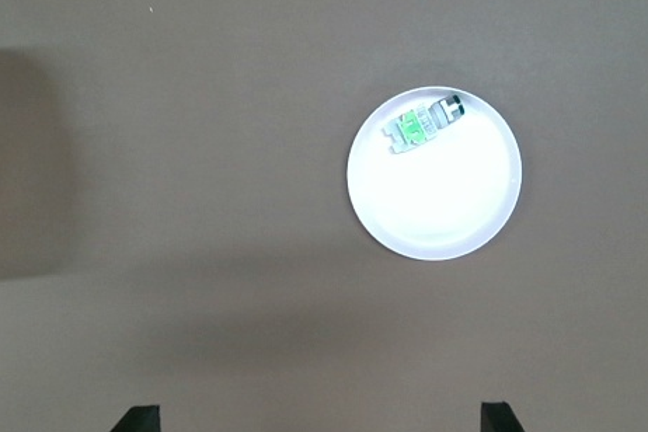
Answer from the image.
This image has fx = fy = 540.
At what distance from the camera does the white plate seen at x=432, y=201 appear? I need it in cm. Return JSON.
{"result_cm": 59.4}
The white plate seen at x=432, y=201: how wide? I need it in cm. Return JSON.
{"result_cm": 18.4}
